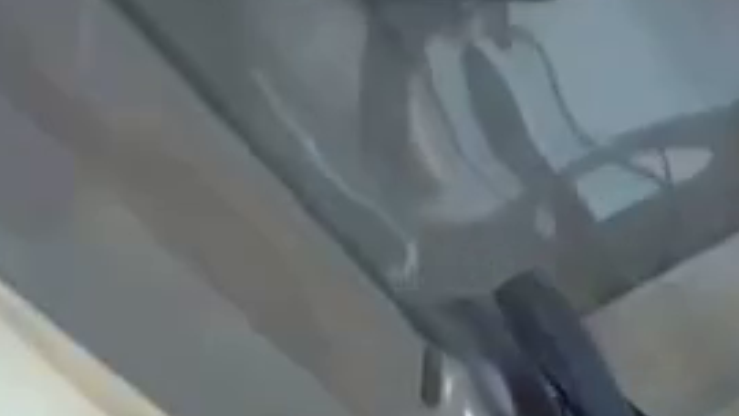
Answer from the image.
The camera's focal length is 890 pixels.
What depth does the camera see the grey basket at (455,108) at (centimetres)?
21.9cm
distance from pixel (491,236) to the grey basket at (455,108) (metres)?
0.037m
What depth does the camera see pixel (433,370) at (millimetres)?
258mm
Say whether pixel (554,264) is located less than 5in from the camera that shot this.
no
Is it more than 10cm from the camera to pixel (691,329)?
yes
